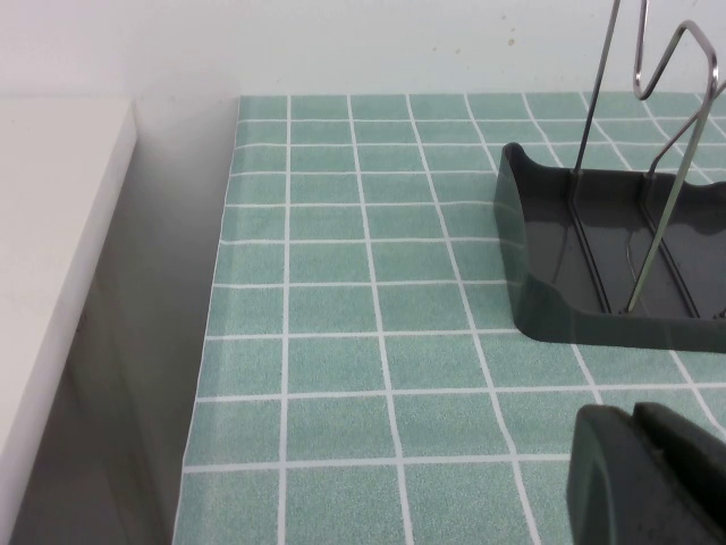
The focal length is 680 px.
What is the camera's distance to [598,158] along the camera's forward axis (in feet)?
1.778

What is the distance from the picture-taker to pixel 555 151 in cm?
54.5

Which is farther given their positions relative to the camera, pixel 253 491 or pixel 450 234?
pixel 450 234

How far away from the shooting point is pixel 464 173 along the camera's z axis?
515 millimetres

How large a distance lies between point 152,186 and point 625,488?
627 millimetres

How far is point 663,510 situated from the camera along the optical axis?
3.10 inches

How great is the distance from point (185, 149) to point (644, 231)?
40.1 cm

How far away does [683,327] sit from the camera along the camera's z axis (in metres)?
0.360

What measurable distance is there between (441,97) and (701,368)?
35.3 centimetres

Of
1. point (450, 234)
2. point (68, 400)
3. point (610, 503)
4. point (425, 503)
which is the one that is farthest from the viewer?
point (68, 400)

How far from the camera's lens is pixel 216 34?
1.886 ft

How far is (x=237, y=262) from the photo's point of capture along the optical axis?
42.0cm

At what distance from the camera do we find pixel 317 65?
598 millimetres

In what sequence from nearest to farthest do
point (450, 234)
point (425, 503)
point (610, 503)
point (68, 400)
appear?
point (610, 503) < point (425, 503) < point (450, 234) < point (68, 400)

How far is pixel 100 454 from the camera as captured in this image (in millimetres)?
765

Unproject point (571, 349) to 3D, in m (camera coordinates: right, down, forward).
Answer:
(0.113, 0.036, 0.366)

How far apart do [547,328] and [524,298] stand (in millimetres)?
20

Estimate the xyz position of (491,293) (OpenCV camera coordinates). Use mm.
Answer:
(78, 7, 402)

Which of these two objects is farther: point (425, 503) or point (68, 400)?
point (68, 400)

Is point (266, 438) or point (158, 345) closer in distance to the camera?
point (266, 438)

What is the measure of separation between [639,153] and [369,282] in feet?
0.907

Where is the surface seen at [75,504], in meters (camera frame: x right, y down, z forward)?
(-0.332, 0.262, 0.811)

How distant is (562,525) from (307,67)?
0.445 metres
